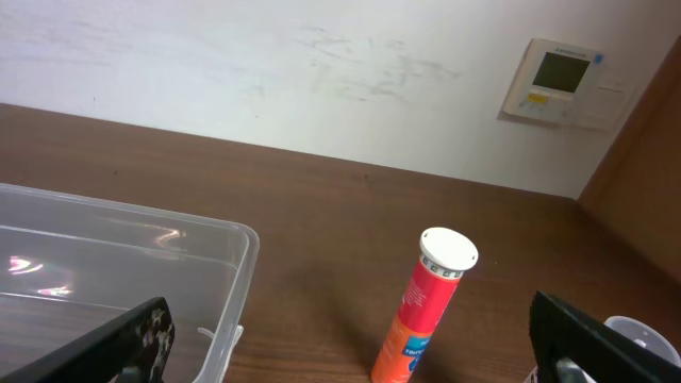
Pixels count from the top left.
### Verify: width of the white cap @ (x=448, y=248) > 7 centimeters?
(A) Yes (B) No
B

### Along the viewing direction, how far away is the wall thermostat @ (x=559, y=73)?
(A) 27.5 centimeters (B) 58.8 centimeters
B

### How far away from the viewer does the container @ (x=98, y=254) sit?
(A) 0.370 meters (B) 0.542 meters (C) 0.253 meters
C

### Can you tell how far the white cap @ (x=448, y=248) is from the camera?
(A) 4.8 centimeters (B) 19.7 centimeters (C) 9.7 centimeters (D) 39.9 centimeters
B

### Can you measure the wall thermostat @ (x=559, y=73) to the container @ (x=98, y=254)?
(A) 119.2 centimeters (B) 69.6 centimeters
B

